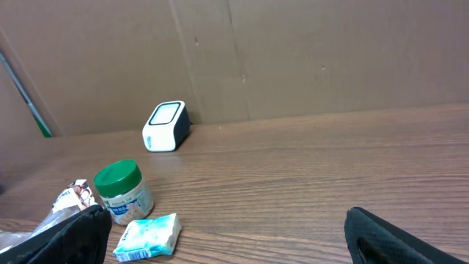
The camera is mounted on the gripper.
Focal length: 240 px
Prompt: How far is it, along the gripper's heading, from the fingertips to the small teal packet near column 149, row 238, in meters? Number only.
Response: 0.145

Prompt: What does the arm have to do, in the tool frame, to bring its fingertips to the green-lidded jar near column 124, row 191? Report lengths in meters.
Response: 0.160 to the left / 0.155 down / 0.207 forward

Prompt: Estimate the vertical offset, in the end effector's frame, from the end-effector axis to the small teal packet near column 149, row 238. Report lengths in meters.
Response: 0.179 down

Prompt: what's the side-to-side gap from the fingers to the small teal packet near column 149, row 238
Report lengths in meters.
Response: 0.107 to the left

